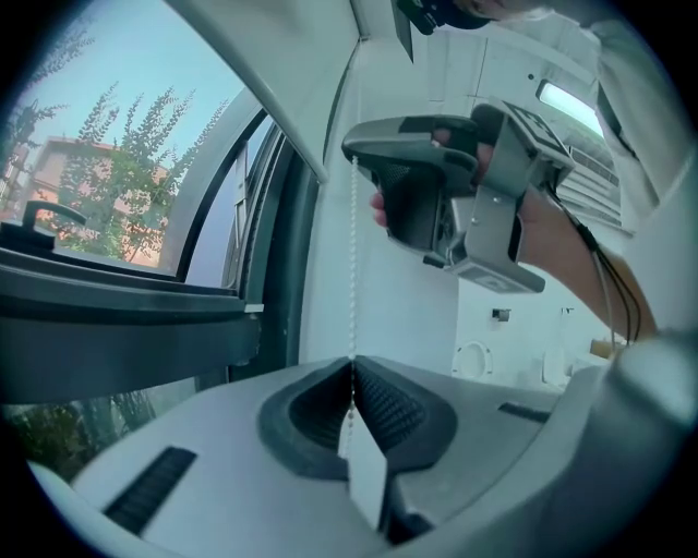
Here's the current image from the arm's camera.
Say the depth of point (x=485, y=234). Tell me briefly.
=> I'd say 3.4 in.
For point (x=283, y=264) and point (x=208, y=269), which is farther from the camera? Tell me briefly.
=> It's point (x=208, y=269).
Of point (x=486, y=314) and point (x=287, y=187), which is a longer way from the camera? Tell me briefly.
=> Point (x=486, y=314) is further away.
